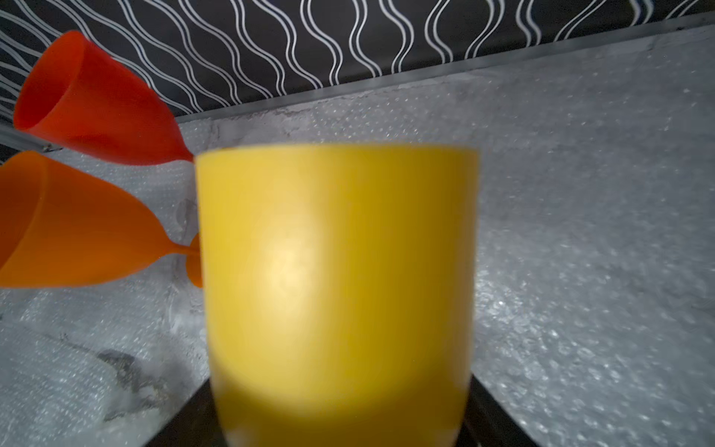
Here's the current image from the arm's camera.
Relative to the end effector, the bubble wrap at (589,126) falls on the right.
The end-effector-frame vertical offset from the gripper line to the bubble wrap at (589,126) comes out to 6.1 centimeters up.
